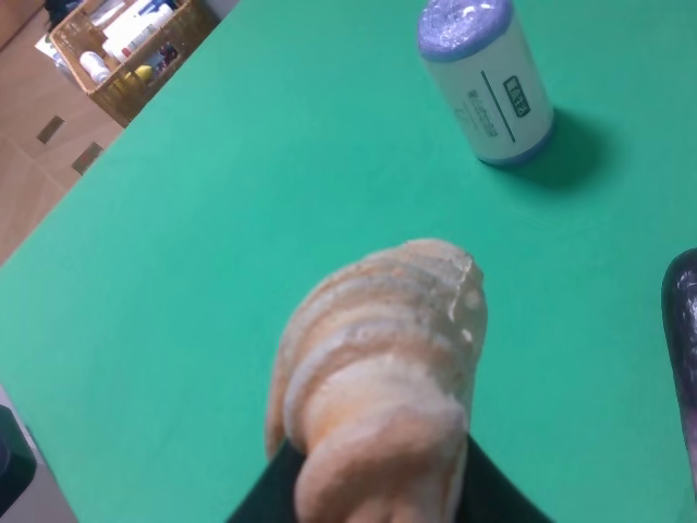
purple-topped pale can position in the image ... x=490, y=82
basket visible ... Yep.
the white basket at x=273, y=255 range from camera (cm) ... Can't see any white basket.
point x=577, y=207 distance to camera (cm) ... 46
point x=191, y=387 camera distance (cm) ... 52
